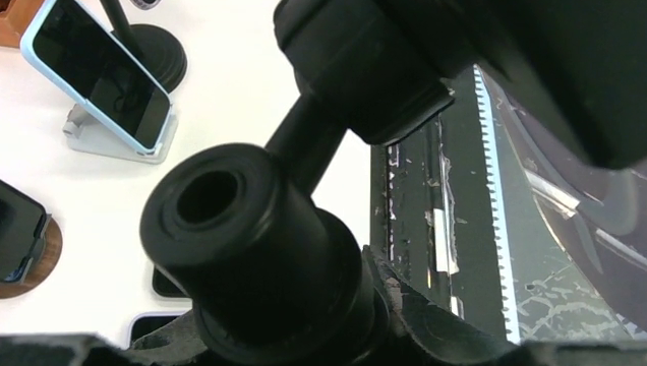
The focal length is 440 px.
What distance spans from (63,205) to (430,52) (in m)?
0.478

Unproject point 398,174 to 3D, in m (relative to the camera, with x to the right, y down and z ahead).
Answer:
(0.084, -0.009, 0.495)

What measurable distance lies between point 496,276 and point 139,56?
1.549ft

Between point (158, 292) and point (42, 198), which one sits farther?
point (42, 198)

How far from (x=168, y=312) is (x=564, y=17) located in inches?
16.66

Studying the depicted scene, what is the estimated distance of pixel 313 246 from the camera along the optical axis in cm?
7.2

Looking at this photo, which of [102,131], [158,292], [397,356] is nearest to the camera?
[397,356]

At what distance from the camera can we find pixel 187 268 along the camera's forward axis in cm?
6.2

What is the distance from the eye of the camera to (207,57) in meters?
0.551

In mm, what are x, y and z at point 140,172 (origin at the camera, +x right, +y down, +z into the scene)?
(-197, -11, 476)

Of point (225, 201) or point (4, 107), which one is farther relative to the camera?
point (4, 107)

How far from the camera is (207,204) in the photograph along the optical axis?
7.1cm

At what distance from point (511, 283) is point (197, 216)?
0.442 meters

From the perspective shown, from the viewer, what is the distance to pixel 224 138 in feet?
1.646

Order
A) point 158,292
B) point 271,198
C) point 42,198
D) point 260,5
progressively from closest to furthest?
point 271,198, point 158,292, point 42,198, point 260,5

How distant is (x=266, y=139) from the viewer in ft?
1.654

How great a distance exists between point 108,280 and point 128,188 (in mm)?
99

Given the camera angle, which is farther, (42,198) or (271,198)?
(42,198)

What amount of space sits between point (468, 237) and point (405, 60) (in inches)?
16.48

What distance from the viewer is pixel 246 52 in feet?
1.833

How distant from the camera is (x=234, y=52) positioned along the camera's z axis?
0.558 meters

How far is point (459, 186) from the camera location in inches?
19.29

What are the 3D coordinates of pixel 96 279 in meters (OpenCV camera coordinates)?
(-0.222, 0.094, 0.424)
